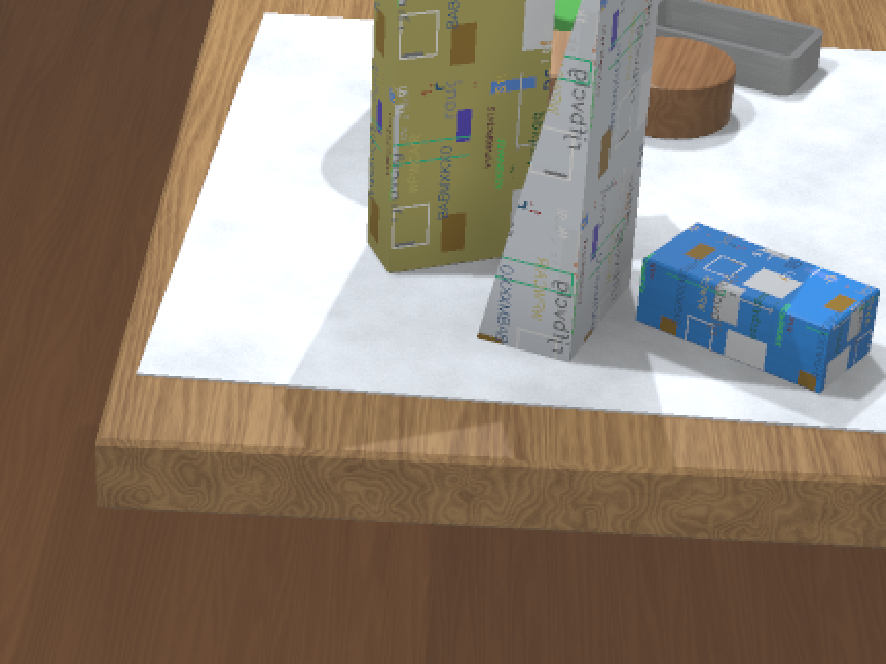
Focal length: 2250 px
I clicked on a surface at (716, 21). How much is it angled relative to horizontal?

about 90 degrees

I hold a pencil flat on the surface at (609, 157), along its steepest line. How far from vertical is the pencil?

about 0 degrees

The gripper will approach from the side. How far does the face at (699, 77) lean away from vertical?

about 89 degrees

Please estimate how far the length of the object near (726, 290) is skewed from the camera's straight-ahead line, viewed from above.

about 55 degrees

